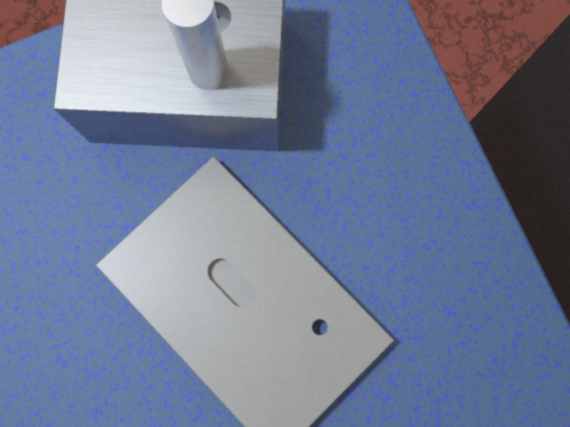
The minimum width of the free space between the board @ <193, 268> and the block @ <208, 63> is 0.7 cm.
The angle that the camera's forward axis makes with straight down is 10°.
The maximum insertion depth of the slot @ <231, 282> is 0.5 cm.
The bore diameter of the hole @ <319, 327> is 0.8 cm.
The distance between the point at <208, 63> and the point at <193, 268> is 11.1 cm.
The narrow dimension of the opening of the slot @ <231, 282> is 1.3 cm.
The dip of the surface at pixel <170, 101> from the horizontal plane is 0°.
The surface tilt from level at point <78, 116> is 90°.
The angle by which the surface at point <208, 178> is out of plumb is 90°.
